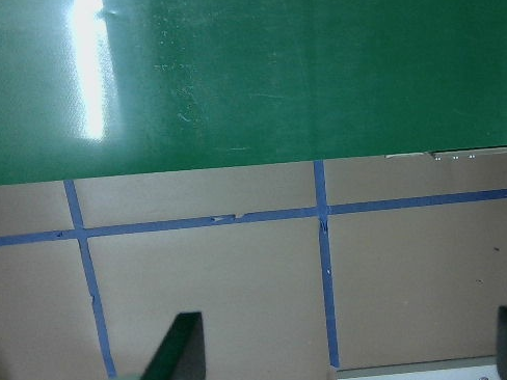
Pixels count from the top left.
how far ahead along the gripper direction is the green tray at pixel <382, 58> About 23.2 cm, forward only.
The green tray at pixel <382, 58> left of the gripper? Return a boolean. false
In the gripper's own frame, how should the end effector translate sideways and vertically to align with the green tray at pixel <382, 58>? It's 4.3 cm right and 10.2 cm up.
